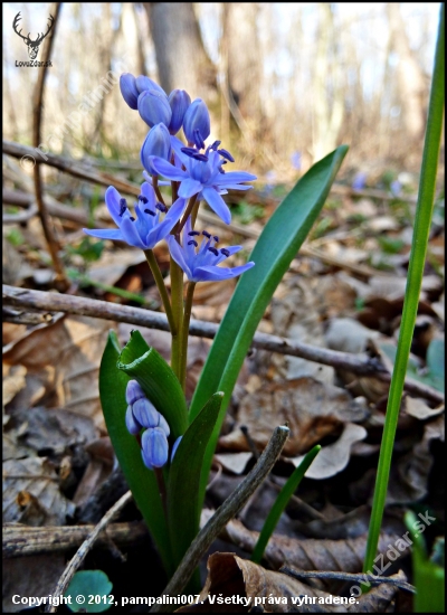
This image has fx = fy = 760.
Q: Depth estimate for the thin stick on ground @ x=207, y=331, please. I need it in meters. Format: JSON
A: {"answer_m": 0.209}
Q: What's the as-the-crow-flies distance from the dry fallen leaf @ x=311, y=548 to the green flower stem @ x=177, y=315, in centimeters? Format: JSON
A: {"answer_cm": 7.0}
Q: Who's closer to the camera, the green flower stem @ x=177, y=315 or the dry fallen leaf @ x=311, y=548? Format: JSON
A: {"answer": "green flower stem"}
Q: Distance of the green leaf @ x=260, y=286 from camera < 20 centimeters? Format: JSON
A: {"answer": true}
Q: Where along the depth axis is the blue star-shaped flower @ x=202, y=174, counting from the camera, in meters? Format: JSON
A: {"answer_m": 0.146}
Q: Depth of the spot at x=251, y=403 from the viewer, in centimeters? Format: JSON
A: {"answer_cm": 23.7}
